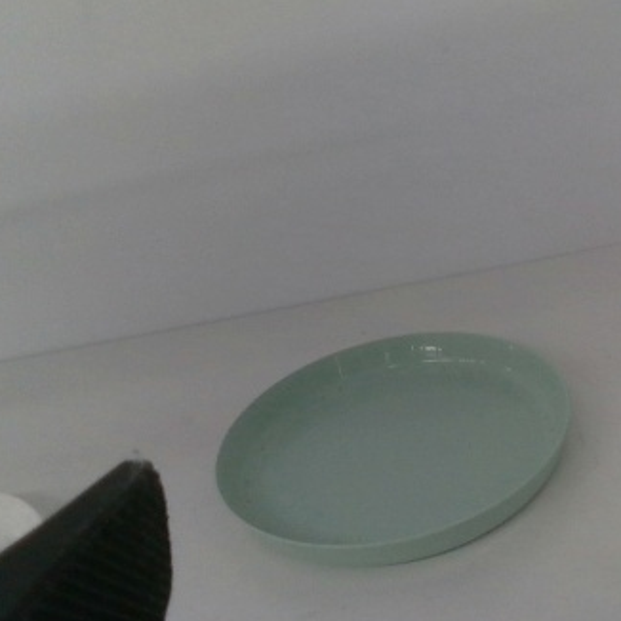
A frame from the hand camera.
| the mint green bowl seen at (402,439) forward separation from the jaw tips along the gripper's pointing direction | 12.0 inches. |
